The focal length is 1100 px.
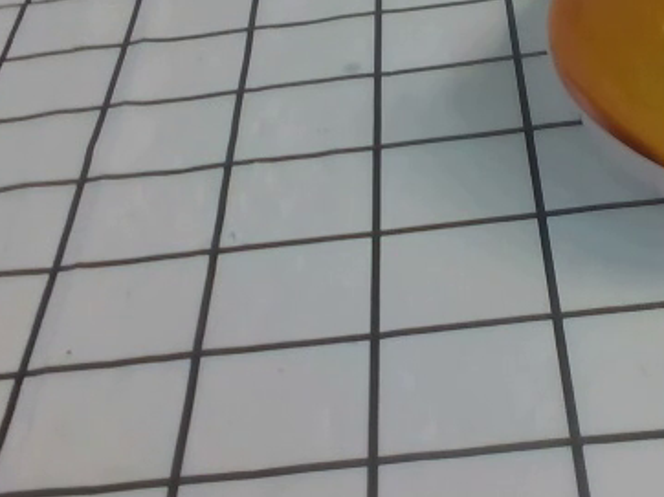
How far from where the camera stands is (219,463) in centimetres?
28.4

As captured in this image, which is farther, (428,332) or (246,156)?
(246,156)

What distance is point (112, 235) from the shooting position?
14.07 inches

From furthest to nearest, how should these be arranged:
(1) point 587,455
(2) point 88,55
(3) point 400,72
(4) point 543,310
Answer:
(2) point 88,55
(3) point 400,72
(4) point 543,310
(1) point 587,455

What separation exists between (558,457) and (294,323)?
0.284ft

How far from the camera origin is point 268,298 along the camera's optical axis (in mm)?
323

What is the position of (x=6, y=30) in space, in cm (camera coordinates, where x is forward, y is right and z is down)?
(46.6, -13.3, -9.0)

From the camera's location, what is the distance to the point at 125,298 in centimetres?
33.5

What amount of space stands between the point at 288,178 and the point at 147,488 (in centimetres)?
11.6

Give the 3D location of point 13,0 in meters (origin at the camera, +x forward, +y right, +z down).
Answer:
(0.483, -0.135, -0.106)

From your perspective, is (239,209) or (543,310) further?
(239,209)

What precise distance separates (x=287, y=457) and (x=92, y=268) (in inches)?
4.03

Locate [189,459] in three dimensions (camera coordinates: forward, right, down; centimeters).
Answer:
(28.7, -3.6, 5.3)

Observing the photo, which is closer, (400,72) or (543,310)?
(543,310)

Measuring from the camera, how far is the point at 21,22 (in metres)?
0.47

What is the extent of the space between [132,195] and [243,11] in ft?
0.36

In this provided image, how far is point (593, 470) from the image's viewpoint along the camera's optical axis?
0.847ft

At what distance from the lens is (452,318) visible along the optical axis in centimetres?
30.1

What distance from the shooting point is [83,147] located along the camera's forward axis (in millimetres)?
395

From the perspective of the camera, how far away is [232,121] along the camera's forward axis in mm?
388

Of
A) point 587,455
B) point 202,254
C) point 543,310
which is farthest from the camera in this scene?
point 202,254

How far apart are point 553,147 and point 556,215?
32 mm

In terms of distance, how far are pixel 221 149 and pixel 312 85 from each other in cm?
4.3
